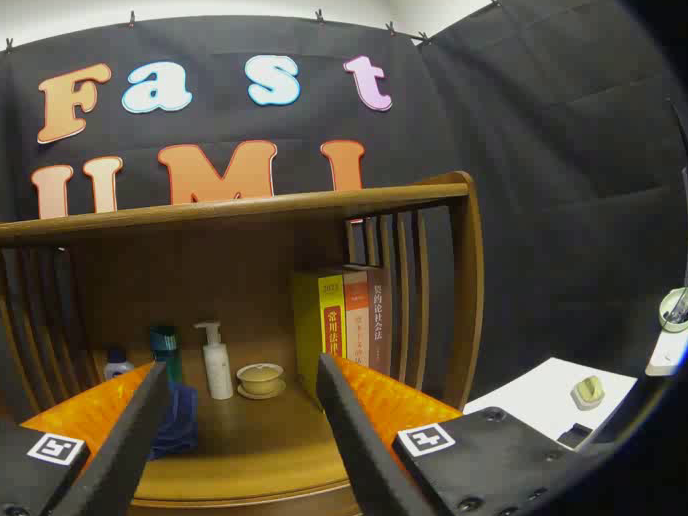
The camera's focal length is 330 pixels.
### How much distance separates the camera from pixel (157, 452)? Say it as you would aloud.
thirty-five centimetres

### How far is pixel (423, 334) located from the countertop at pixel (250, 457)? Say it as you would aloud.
thirty-three centimetres

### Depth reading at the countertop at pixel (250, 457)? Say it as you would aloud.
thirty-nine centimetres

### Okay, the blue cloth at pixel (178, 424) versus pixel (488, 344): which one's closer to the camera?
the blue cloth at pixel (178, 424)

